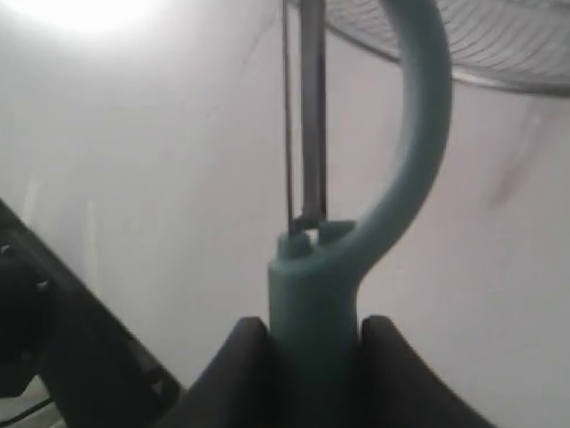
(1) Who's closer to the camera, pixel (424,269) or pixel (524,55)?
Solution: pixel (524,55)
(2) Give the depth of the point at (322,340) relative to the camera. Give it in cm. Round it.
Solution: 10
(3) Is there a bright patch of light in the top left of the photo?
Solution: Yes, there is a bright glare in the top left.
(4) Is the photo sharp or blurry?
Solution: Rather blurry
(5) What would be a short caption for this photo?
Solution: Gripper with a teal-handled tool over a pale surface
